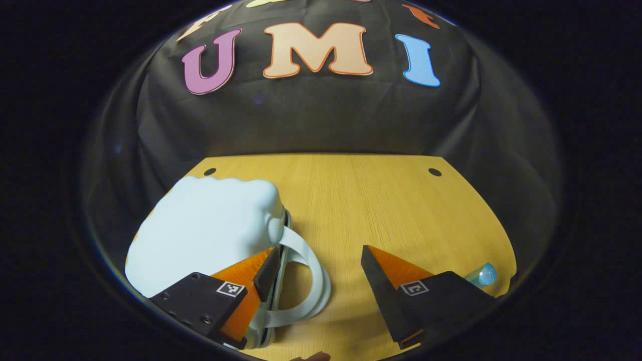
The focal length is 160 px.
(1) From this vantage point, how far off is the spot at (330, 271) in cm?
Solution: 23.4 centimeters
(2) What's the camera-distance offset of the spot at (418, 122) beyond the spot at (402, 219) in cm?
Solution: 16.9 centimeters
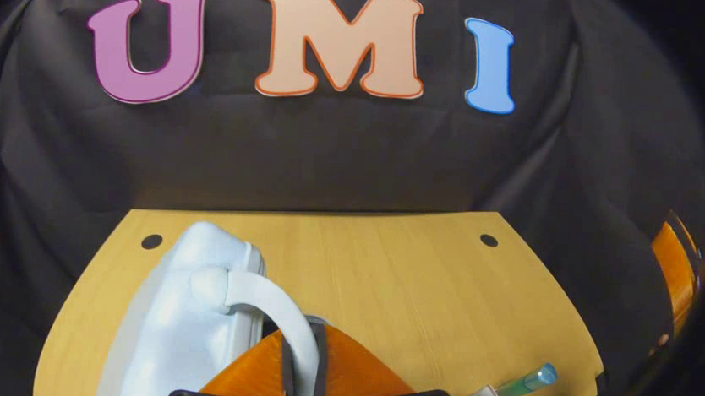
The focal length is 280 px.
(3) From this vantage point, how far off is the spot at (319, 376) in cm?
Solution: 8.2 centimeters
